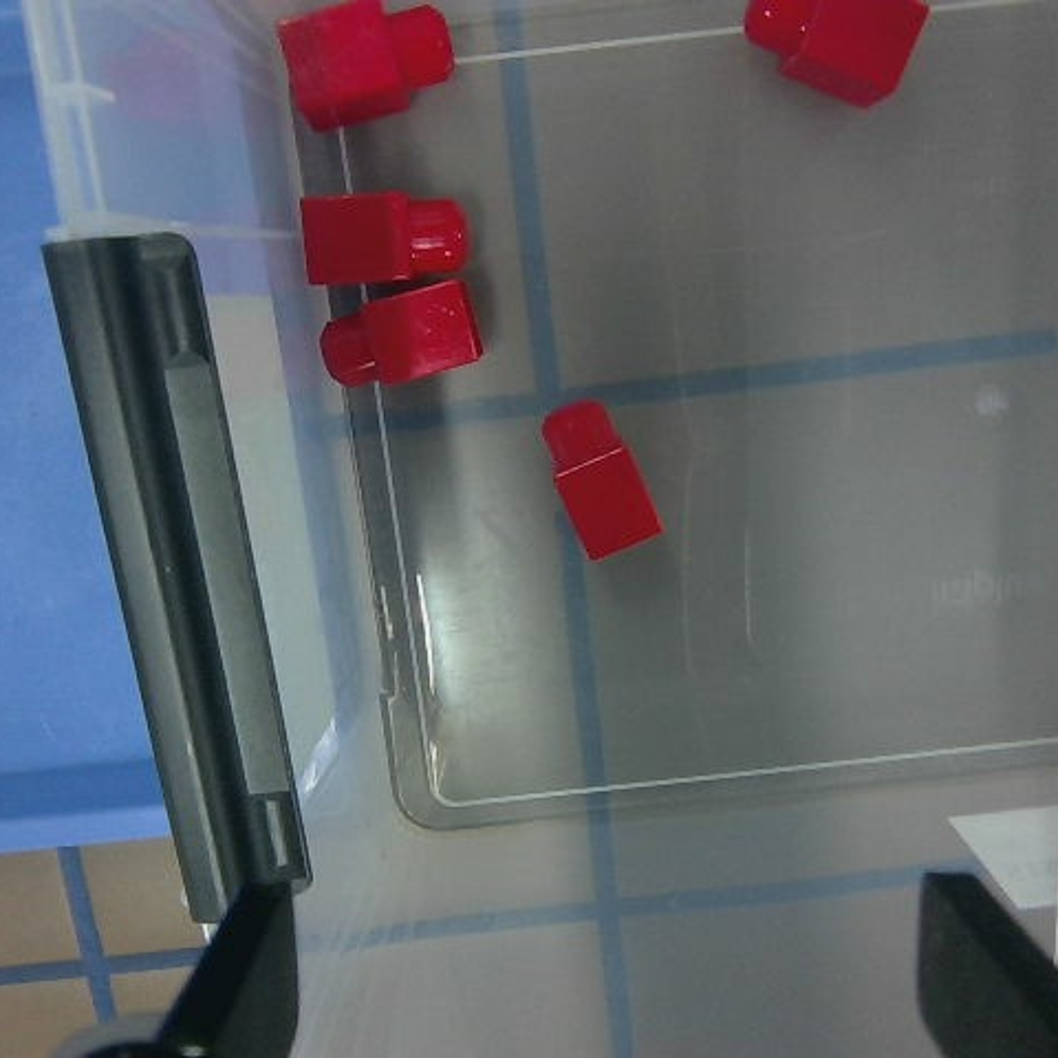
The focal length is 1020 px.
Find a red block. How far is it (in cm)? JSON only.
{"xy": [600, 486], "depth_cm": 38.7}
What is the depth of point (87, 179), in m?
0.235
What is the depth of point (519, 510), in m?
0.430
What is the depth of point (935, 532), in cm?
43.5
